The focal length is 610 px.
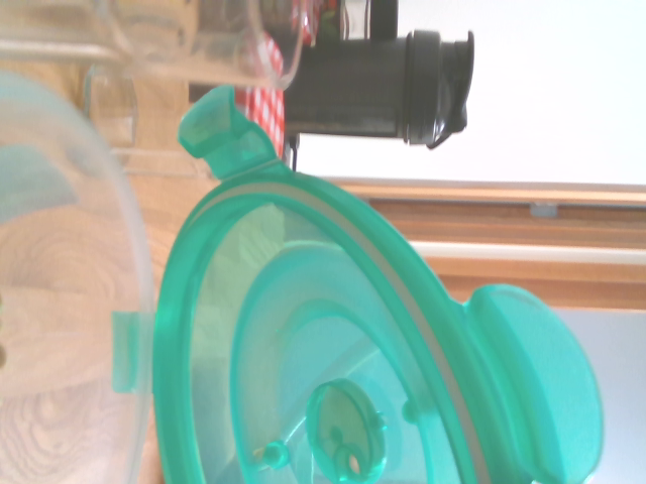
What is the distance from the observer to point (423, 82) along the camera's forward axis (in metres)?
0.49
